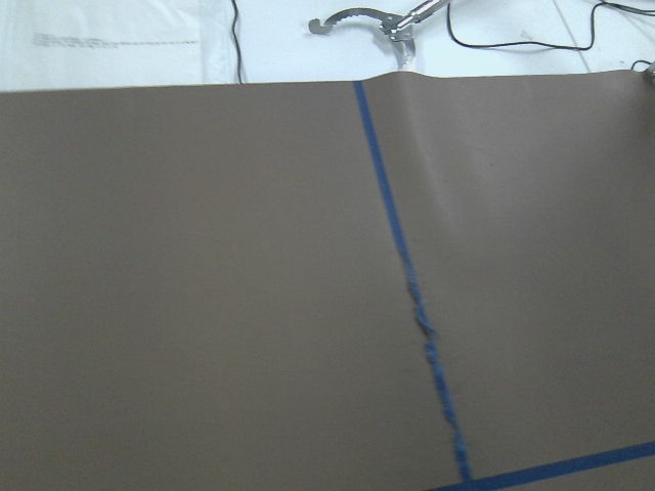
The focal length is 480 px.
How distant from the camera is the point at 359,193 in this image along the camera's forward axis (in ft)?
1.563

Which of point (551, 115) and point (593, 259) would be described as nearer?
point (593, 259)

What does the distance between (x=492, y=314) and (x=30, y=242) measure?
428mm

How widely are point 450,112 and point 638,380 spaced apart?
0.317 meters

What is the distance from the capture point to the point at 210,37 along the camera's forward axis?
707mm

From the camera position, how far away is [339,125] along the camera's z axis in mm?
508

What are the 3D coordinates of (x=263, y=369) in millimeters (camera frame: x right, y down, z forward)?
(-54, 103, 402)

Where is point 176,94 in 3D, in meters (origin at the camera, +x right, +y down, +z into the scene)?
(-0.163, -0.165, 0.512)

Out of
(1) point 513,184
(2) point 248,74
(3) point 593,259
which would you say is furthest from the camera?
(2) point 248,74

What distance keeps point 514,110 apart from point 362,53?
26.0 cm

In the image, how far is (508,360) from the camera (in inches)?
16.33

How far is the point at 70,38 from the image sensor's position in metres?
0.696

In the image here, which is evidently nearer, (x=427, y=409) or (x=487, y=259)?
(x=427, y=409)

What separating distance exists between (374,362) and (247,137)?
0.261 m

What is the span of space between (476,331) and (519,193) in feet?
0.516

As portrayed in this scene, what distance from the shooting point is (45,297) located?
0.418 metres

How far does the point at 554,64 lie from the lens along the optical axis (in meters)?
0.703

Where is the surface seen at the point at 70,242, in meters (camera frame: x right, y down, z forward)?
(-0.238, -0.005, 0.439)

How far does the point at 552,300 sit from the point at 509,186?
12.3 cm

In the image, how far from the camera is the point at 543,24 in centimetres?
73.6

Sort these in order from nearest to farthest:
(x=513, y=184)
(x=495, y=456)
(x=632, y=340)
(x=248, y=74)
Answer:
(x=495, y=456) → (x=632, y=340) → (x=513, y=184) → (x=248, y=74)

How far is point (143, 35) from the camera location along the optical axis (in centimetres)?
70.6
